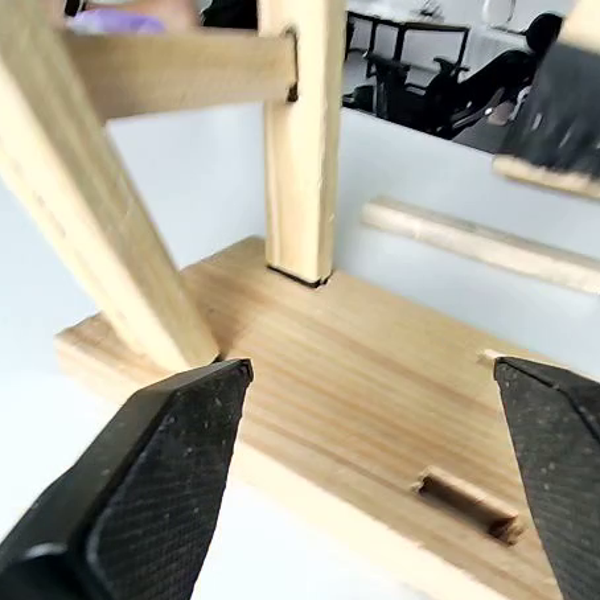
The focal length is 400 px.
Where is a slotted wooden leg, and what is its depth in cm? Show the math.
Position in the image: (303, 126)
Edge pixels: (266, 142), (337, 142)
Size in the image = 337 − 266 = 71 px
Real size ≈ 3.6 cm
Depth = focal length × real size ÷ size in the image = 400 × 3.6 ÷ 71 = 20.3 cm
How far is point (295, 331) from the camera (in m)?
0.210
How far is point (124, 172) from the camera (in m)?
0.122
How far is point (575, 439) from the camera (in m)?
0.066
